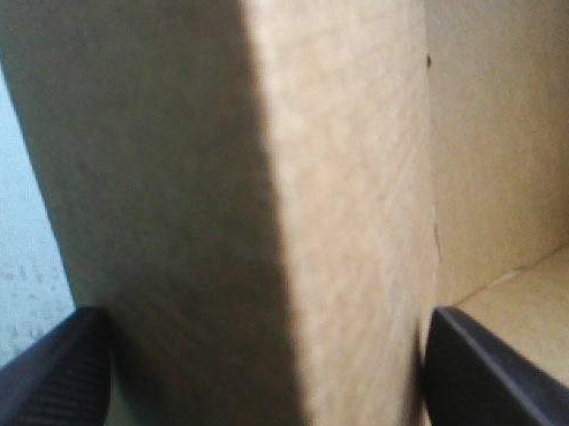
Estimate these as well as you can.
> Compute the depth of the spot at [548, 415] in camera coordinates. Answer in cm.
8.0 centimetres
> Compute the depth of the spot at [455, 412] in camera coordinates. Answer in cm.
10.5 centimetres
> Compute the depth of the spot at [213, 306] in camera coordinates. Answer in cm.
8.1 centimetres
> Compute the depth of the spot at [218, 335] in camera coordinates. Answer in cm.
8.3 centimetres
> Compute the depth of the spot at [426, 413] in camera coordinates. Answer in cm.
13.2 centimetres
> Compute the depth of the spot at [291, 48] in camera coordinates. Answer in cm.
6.6 centimetres
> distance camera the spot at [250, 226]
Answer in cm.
6.9 centimetres
